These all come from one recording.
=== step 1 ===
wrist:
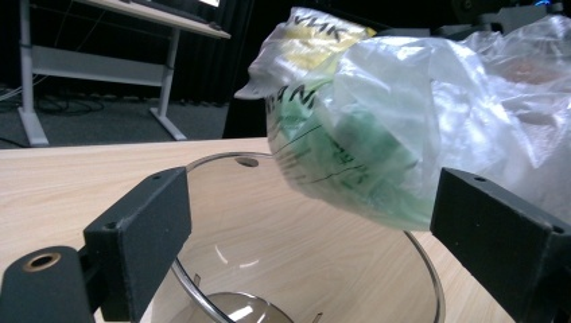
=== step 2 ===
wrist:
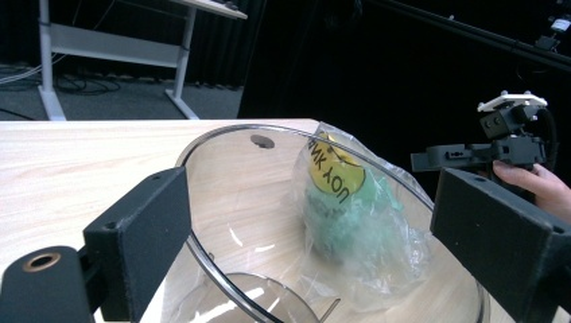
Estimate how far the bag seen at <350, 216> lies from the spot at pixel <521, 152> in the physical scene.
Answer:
0.240 m
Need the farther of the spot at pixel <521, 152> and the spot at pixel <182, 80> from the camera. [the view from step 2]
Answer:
the spot at pixel <182, 80>
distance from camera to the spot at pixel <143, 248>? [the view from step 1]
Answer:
0.069 m
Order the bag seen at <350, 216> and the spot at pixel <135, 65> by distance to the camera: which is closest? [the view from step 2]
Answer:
the bag seen at <350, 216>
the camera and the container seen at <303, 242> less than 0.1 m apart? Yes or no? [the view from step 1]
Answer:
no
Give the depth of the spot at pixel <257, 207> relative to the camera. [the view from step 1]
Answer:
0.247 m
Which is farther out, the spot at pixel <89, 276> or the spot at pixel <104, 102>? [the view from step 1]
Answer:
the spot at pixel <104, 102>
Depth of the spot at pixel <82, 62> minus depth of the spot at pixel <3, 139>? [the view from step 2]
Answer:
1.603 m
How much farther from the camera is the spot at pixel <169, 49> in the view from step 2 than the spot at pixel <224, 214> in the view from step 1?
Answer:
1.700 m
